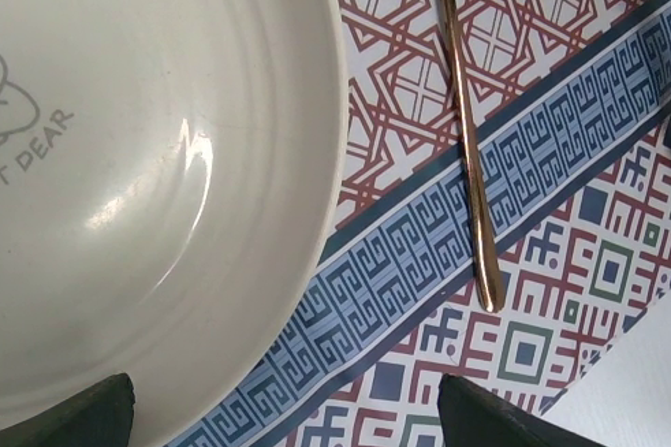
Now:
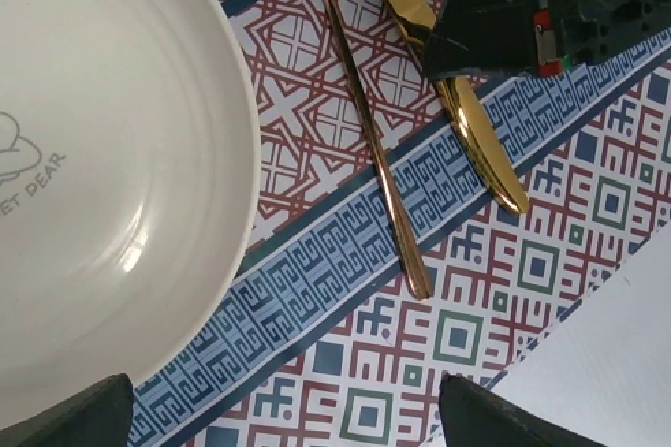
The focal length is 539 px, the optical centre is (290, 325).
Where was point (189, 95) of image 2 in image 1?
[248, 38]
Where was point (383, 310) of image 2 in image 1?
[450, 324]
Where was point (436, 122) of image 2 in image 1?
[527, 95]
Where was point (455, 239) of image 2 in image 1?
[532, 240]
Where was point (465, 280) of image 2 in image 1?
[538, 288]
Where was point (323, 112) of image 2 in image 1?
[403, 75]
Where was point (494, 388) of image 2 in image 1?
[552, 408]
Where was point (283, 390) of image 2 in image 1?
[335, 420]
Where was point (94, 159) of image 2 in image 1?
[115, 121]
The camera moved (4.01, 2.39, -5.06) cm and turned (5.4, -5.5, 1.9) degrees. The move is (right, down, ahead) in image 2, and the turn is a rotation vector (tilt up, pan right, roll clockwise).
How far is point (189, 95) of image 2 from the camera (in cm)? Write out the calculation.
Same point in image 1: (248, 38)
Lens distortion: small
Without the rotation = (248, 38) rotated by (-5.4, 5.5, -1.9) degrees = (292, 102)
Parallax in x = 292 - 189 = 103 px
Pixels from centre = 292 - 290 = 2 px
Depth = (focal length * move right - pixels from centre * move ahead) / parallax = (539 * 4.01 - 2 * (-5.06)) / 103 = (2161.39 - (-10.12)) / 103 = 2171.51 / 103 = 21.1 cm
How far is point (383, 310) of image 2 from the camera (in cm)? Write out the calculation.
Same point in image 1: (450, 324)
Lens distortion: small
Without the rotation = (450, 324) rotated by (-5.4, 5.5, -1.9) degrees = (510, 369)
Parallax in x = 510 - 383 = 127 px
Pixels from centre = 510 - 290 = 220 px
Depth = (focal length * move right - pixels from centre * move ahead) / parallax = (539 * 4.01 - 220 * (-5.06)) / 127 = (2161.39 - (-1113.2)) / 127 = 3274.59 / 127 = 25.8 cm
